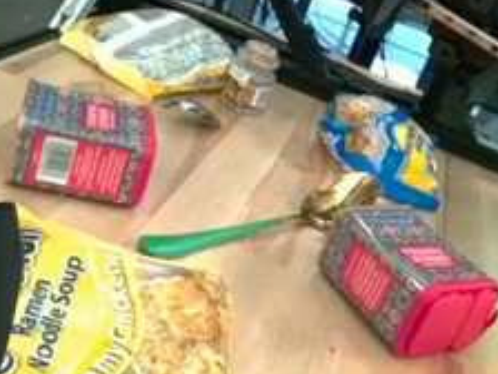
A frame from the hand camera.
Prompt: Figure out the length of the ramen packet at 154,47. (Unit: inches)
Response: That's around 5.1in.

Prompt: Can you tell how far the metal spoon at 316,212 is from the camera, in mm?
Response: Its depth is about 498mm.

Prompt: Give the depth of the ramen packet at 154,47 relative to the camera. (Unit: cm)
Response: 63.1cm from the camera.

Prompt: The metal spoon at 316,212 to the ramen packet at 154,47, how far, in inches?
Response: About 8.7in, straight-line.

